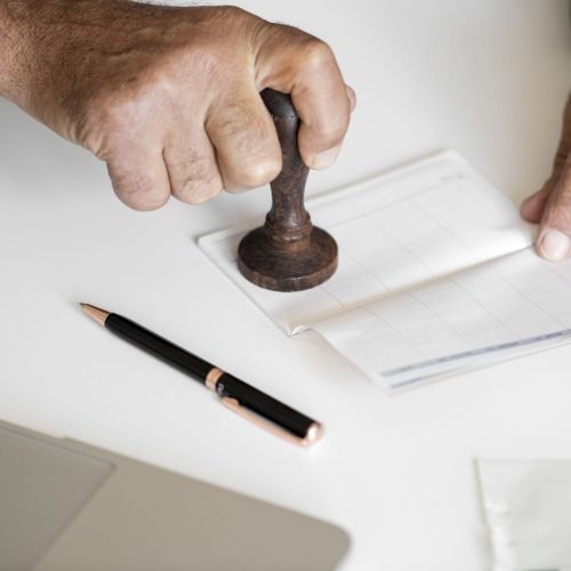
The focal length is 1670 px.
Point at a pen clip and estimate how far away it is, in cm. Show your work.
Pixel: (272, 426)
Edge pixels: (220, 400), (316, 440)
Size in pixels = √((316 − 220)² + (440 − 400)²) = 104 px
Actual size ≈ 4.5 cm
Depth = focal length × actual size / size in pixels = 1670 × 4.5 / 104 = 72.3 cm
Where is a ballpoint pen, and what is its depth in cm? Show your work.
Pixel: (216, 381)
Edge pixels: (81, 304), (316, 439)
Size in pixels = √((316 − 81)² + (439 − 304)²) = 271 px
Actual size ≈ 12.0 cm
Depth = focal length × actual size / size in pixels = 1670 × 12.0 / 271 = 73.9 cm
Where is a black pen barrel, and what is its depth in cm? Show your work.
Pixel: (158, 346)
Edge pixels: (106, 318), (207, 374)
Size in pixels = √((207 − 106)² + (374 − 318)²) = 115 px
Actual size ≈ 5.3 cm
Depth = focal length × actual size / size in pixels = 1670 × 5.3 / 115 = 77.0 cm
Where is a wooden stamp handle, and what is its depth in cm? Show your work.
Pixel: (289, 179)
Edge pixels: (281, 93), (291, 248)
Size in pixels = √((291 − 281)² + (248 − 93)²) = 155 px
Actual size ≈ 7.5 cm
Depth = focal length × actual size / size in pixels = 1670 × 7.5 / 155 = 80.8 cm
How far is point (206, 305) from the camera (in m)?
0.807
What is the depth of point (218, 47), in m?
0.770
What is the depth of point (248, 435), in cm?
72.9
